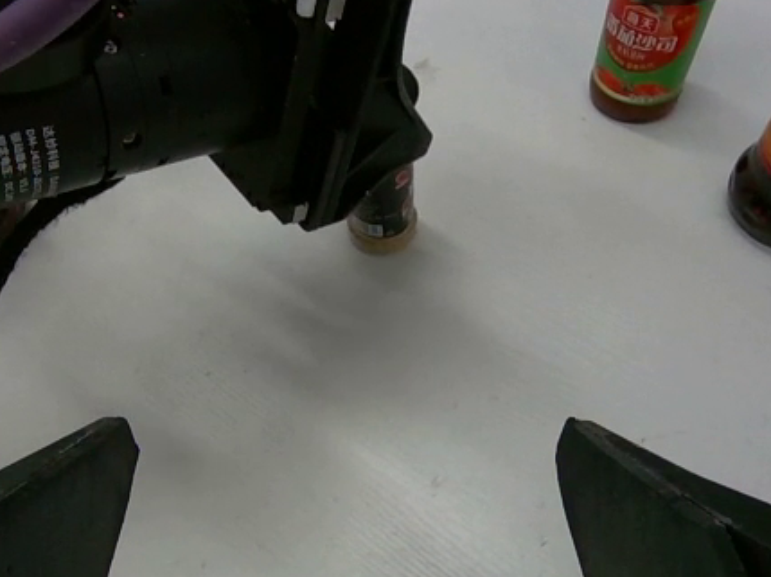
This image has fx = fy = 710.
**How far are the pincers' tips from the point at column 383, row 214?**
Roughly 0.223 m

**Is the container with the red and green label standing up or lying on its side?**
It is standing upright.

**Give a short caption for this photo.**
Robot arm among bottles on a white table

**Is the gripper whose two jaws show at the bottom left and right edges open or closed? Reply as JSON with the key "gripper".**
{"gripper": "open"}

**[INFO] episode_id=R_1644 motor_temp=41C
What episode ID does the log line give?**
The episode ID is R_1644.

